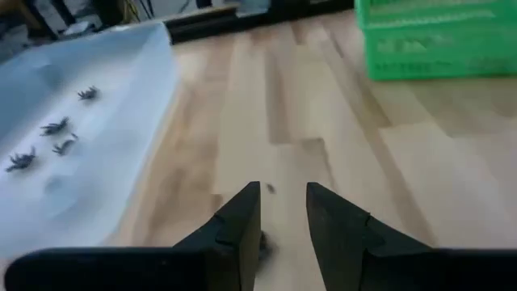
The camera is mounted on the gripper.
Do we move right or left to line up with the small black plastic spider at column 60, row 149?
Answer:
Left
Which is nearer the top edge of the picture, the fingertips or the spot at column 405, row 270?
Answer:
The fingertips
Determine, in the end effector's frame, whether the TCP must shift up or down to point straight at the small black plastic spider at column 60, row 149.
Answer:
Down
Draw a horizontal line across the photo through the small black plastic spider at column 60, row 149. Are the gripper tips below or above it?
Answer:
Below
